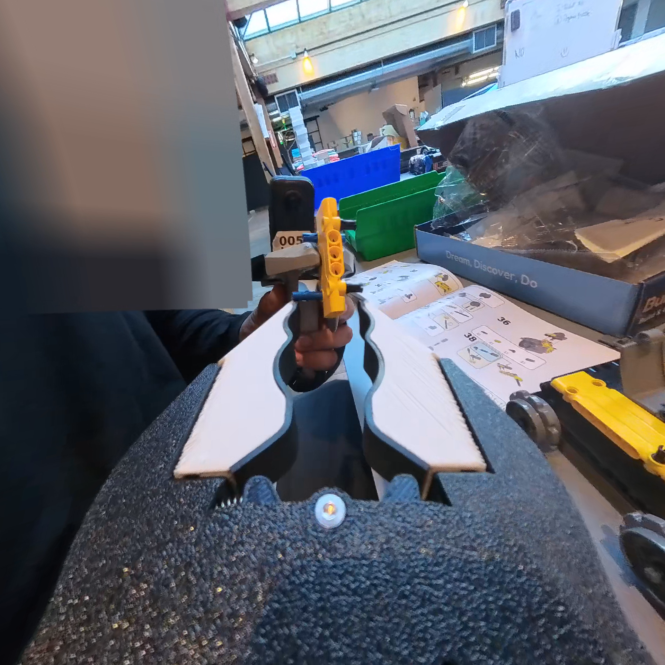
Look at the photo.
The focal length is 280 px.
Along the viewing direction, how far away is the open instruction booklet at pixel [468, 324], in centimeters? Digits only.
30.8

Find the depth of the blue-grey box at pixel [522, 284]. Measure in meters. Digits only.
0.318

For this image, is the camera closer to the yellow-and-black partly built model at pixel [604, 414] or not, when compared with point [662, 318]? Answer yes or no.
Yes

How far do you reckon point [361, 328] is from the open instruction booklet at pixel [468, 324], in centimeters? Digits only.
22.3

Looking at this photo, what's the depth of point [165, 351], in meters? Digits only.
0.305

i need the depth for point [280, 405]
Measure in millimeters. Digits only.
78

